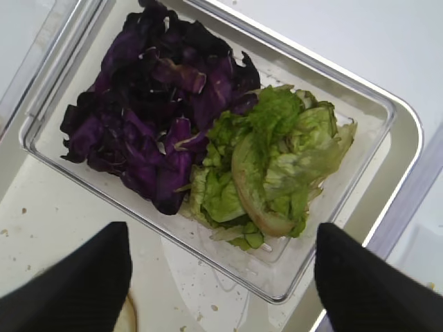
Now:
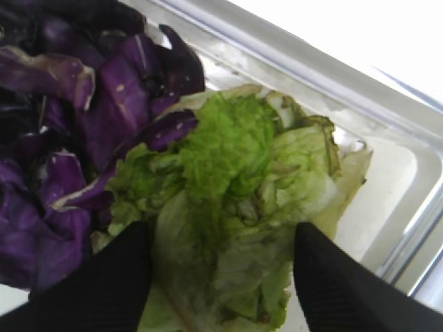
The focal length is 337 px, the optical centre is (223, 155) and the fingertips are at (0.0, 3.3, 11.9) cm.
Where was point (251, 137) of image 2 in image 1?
[288, 102]
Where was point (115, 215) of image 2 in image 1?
[209, 151]
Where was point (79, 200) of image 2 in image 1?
[188, 144]
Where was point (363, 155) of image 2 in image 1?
[352, 126]
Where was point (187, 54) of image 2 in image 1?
[253, 69]
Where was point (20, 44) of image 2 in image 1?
[171, 58]
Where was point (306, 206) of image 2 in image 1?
[317, 146]
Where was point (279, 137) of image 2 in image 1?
[303, 113]
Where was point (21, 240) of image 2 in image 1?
[148, 171]
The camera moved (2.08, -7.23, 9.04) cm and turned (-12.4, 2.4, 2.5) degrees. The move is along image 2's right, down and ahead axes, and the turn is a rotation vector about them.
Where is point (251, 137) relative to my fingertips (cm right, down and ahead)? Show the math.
Same point in image 1: (288, 102)
Lens distortion: small
Without the rotation = (288, 102) rotated by (12.4, -2.4, -2.5) degrees = (273, 21)
Parallax in y = 21 − 137 = -116 px
Pixels from centre = 21 − 155 = -134 px
Depth = (focal length × move down − pixels from centre × move ahead) ÷ parallax = (337 × (-7.23) − (-134) × 9.04) ÷ (-116) = (-2436.51 − (-1211.36)) ÷ (-116) = -1225.15 ÷ (-116) = 10.6 cm
Right of the camera = (x − centre x) × depth ÷ focal length = (251 − 223) × 10.6 ÷ 337 = 0.9 cm
Down from the camera = (y − centre y) × depth ÷ focal length = (137 − 155) × 10.6 ÷ 337 = -0.6 cm
From the fingertips = (right, down, depth) − fingertips = (0.9, -0.6, 10.6) − (0.0, 3.3, 11.9) = (0.9, -3.9, -1.3) cm
Is that point where the fingertips would close? no
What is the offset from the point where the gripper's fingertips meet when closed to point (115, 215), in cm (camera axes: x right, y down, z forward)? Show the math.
Same point in image 1: (209, 151)
Lens distortion: small
Without the rotation = (209, 151) rotated by (12.4, -2.4, -2.5) degrees = (192, 78)
Parallax in y = 78 − 215 = -137 px
Pixels from centre = 78 − 155 = -77 px
Depth = (focal length × move down − pixels from centre × move ahead) ÷ parallax = (337 × (-7.23) − (-77) × 9.04) ÷ (-137) = (-2436.51 − (-696.08)) ÷ (-137) = -1740.43 ÷ (-137) = 12.7 cm
Right of the camera = (x − centre x) × depth ÷ focal length = (115 − 223) × 12.7 ÷ 337 = -4.1 cm
Down from the camera = (y − centre y) × depth ÷ focal length = (215 − 155) × 12.7 ÷ 337 = 2.3 cm
From the fingertips = (right, down, depth) − fingertips = (-4.1, 2.3, 12.7) − (0.0, 3.3, 11.9) = (-4.1, -1.0, 0.8) cm
Is that point where the fingertips would close? maybe
